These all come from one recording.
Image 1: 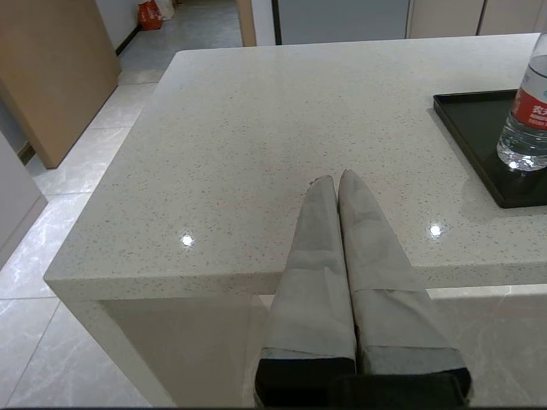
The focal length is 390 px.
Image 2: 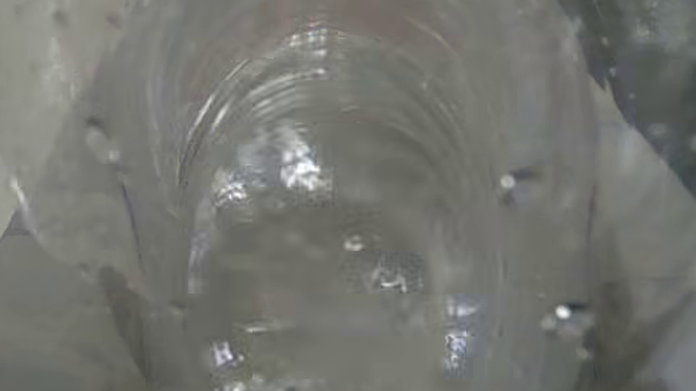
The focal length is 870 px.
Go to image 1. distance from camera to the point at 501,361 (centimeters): 96
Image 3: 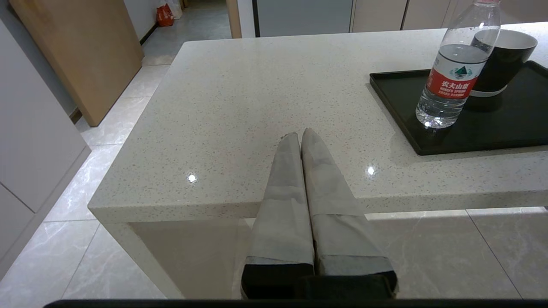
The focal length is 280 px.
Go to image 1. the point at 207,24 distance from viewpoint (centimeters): 315
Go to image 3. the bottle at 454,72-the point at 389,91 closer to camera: bottle at 454,72
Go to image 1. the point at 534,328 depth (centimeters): 101
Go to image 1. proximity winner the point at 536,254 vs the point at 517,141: point at 536,254
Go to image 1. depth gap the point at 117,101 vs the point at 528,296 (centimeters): 113
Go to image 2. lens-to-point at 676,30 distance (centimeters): 25
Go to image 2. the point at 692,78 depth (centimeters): 24
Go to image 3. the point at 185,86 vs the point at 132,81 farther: point at 132,81
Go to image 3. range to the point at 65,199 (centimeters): 124
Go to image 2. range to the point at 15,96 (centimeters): 22
